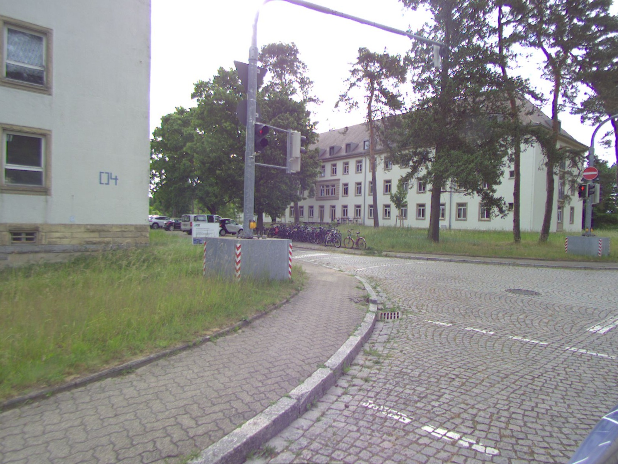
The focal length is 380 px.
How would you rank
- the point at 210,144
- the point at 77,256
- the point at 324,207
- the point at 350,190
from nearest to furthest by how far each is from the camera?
the point at 77,256
the point at 210,144
the point at 350,190
the point at 324,207

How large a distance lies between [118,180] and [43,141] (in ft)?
9.00

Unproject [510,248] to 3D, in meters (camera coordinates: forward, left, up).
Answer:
(21.47, -11.27, -0.85)

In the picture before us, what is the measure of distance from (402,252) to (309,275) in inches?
389

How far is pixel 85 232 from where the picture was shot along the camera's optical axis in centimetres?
1444

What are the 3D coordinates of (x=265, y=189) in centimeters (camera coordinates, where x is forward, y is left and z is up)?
(3440, 389, 366)

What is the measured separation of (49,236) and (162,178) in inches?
1518

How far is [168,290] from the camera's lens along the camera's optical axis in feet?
21.2

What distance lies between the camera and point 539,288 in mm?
9020

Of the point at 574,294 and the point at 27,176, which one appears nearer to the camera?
the point at 574,294

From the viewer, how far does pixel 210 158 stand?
27.5 m

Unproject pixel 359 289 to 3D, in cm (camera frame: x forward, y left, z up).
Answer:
(846, -111, -123)

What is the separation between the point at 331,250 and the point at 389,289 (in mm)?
10776

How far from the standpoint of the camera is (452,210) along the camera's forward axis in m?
49.1

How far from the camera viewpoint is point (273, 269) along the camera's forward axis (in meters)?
8.13

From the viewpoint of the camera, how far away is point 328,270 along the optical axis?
1201 cm

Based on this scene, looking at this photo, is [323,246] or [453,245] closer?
[453,245]

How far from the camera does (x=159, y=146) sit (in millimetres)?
54667

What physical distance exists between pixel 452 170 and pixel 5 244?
17.2 m

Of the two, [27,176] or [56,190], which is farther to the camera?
[27,176]

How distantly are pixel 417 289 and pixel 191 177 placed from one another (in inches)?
1694

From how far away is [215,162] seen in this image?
2747 centimetres

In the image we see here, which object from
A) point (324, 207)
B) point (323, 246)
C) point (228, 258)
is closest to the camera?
point (228, 258)
